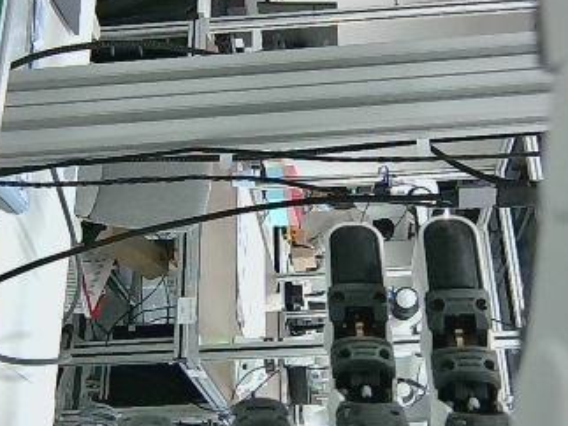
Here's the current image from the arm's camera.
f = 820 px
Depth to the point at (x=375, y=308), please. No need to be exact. 0.26 metres
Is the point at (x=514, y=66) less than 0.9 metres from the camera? Yes
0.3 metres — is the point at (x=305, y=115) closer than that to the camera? No
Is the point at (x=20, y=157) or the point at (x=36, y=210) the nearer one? The point at (x=20, y=157)
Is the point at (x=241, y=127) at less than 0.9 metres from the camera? Yes
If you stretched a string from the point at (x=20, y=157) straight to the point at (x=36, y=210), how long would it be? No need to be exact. 0.63 metres
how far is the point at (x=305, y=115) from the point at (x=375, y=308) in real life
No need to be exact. 0.29 metres
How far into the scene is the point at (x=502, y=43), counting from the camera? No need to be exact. 0.54 metres
